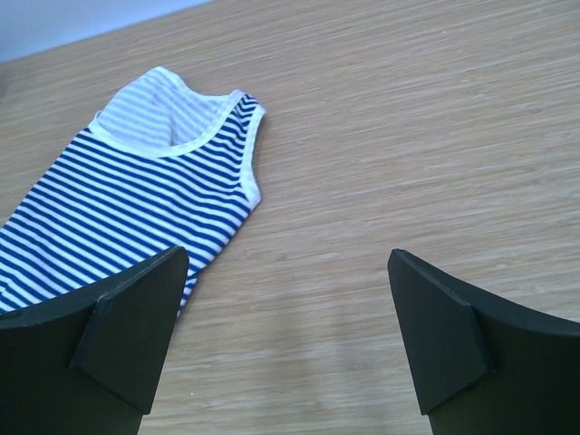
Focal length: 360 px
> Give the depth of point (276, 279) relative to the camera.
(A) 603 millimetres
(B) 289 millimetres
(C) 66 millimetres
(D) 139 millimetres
B
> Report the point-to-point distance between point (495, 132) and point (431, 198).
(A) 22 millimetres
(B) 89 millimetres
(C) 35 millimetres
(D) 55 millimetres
B
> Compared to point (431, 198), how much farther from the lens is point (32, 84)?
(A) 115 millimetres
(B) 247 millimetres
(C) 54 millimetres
B
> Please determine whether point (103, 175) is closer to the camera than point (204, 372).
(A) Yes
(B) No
B
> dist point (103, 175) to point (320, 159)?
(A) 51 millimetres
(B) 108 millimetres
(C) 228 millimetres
C
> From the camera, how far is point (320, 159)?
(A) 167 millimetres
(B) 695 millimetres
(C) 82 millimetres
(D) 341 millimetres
D
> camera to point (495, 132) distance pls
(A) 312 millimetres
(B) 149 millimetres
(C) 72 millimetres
A
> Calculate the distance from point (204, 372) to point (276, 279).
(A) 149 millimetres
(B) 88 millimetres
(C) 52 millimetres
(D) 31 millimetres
B
